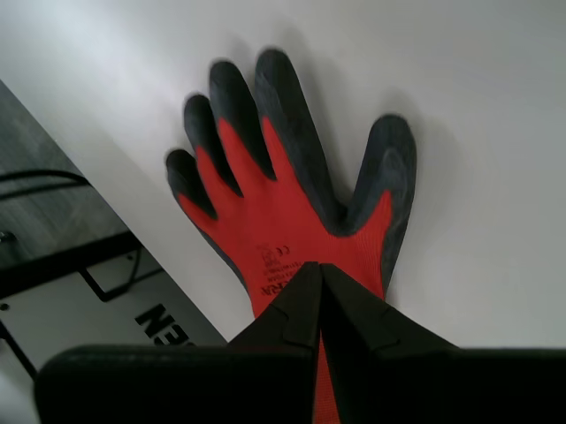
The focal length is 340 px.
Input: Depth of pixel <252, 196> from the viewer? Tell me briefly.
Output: Close to 0.212 m.
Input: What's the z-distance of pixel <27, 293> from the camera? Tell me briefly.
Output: 0.422 m.
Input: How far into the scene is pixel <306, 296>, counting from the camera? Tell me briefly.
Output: It's about 0.078 m away.
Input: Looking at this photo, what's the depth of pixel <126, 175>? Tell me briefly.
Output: Roughly 0.291 m from the viewpoint.
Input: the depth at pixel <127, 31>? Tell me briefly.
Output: That's 0.259 m.
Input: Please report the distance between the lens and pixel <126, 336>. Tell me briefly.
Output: About 0.466 m from the camera.
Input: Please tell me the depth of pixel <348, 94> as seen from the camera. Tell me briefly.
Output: About 0.204 m from the camera.
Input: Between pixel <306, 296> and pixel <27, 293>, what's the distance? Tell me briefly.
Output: Approximately 0.483 m.
